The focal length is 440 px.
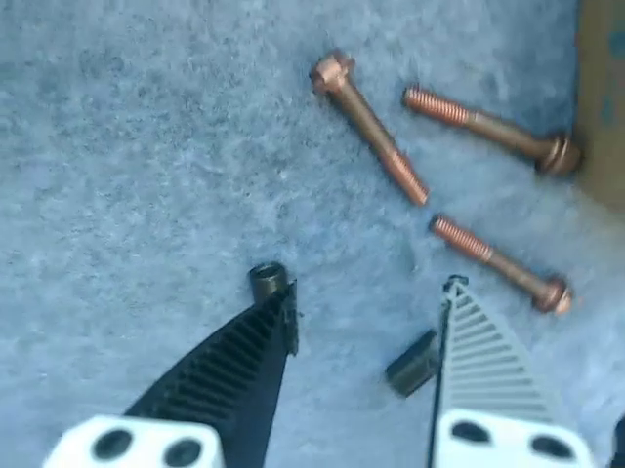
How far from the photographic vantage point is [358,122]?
0.603 feet

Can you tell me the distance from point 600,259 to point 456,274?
0.221 feet

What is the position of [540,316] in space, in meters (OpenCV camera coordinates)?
(0.114, 0.041, 0.222)

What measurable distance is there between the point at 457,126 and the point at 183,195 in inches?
4.95

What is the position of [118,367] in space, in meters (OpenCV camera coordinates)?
(-0.104, 0.072, 0.237)

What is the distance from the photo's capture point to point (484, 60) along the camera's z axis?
0.181 meters

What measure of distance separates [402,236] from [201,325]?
0.367ft

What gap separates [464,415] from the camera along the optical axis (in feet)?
0.255

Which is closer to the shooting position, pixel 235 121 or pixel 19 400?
pixel 235 121

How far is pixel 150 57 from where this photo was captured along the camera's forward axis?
18.4cm

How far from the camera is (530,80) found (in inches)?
7.20

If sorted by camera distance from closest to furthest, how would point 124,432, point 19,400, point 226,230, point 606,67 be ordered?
point 124,432 < point 606,67 < point 226,230 < point 19,400

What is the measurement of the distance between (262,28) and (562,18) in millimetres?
119

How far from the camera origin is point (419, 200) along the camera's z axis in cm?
19.7

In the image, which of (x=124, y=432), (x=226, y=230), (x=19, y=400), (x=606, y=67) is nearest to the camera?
(x=124, y=432)

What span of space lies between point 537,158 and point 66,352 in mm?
250

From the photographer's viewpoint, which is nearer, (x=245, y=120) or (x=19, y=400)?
(x=245, y=120)

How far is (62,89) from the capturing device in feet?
0.621

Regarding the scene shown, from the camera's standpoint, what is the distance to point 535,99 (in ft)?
0.608

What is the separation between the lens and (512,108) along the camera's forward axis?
187 millimetres

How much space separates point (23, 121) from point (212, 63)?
0.089 meters

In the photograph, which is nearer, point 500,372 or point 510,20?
point 500,372

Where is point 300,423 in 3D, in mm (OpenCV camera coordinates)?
(-7, 107, 248)
